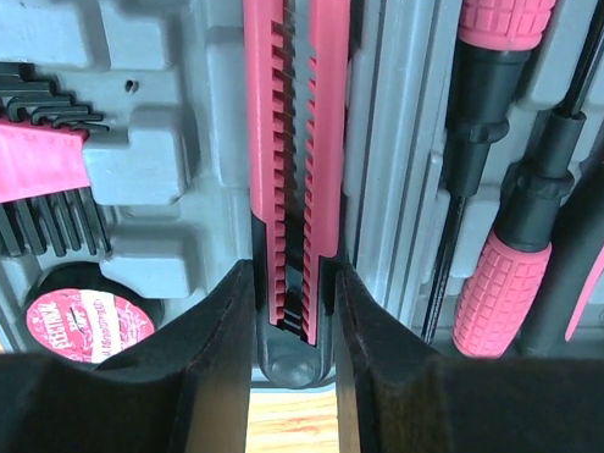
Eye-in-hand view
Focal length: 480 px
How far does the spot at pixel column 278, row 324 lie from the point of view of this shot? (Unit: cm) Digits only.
15.1
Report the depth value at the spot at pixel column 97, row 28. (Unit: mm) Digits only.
110
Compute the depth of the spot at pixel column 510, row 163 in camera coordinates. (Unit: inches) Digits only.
5.3
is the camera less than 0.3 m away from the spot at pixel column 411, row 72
yes
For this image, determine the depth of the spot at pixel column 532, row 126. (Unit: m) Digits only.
0.129
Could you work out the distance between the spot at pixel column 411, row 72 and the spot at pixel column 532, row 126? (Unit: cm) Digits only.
4.2
